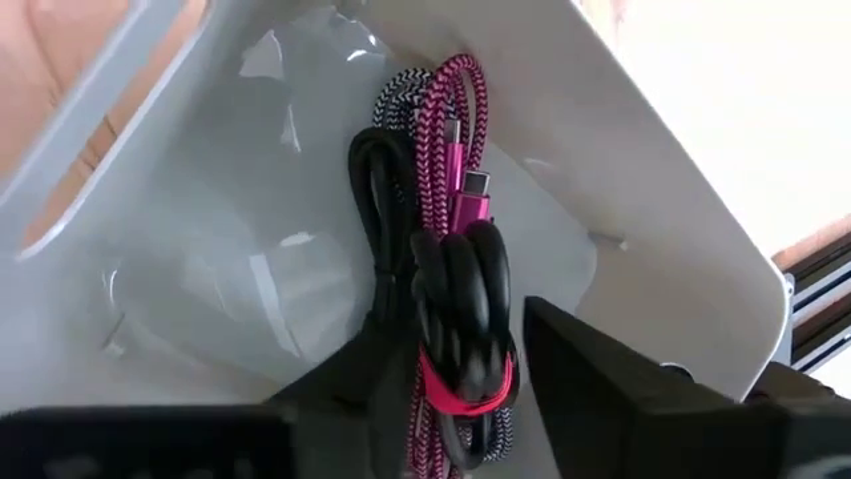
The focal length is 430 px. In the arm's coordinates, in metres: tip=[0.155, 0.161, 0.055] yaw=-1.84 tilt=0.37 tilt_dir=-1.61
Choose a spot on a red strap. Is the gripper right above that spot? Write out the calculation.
Red strap: at (447, 403)
Going straight down, the gripper lands at: (474, 313)
Gap right in the picture ≈ -0.008 m
Gap up in the picture ≈ -0.022 m
Picture right, in the arm's axes = (cos(yaw), sin(yaw)) = (cos(-1.84), sin(-1.84)) = (-0.266, -0.964)
Picture up, in the arm's axes = (-sin(yaw), cos(yaw)) = (0.964, -0.266)
Move = gap right × picture right + gap up × picture up = -0.008 × (-0.266, -0.964) + (-0.022) × (0.964, -0.266) = (-0.019, 0.014) m
Goal = tip + move = (0.155, 0.161) + (-0.019, 0.014) = (0.136, 0.175) m
Length of the move = √((-0.019)² + 0.014²) = 0.024 m
Lined up (within 0.02 m)? 0.024 ≥ 0.02, so no
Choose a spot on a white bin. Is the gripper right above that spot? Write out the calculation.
White bin: at (188, 293)
Going straight down, the gripper lands at: (474, 313)
Gap right in the picture ≈ -0.076 m
Gap up in the picture ≈ -0.012 m (measured parallel to the ground, though from here the point appears above the landing spot)
Picture right, in the arm's axes = (cos(yaw), sin(yaw)) = (cos(-1.84), sin(-1.84)) = (-0.266, -0.964)
Picture up, in the arm's axes = (-sin(yaw), cos(yaw)) = (0.964, -0.266)
Move = gap right × picture right + gap up × picture up = -0.076 × (-0.266, -0.964) + (-0.012) × (0.964, -0.266) = (0.009, 0.076) m
Goal = tip + move = (0.155, 0.161) + (0.009, 0.076) = (0.164, 0.237) m
Length of the move = √(0.009² + 0.076²) = 0.077 m
Lined up (within 0.02 m)? 0.077 ≥ 0.02, so no
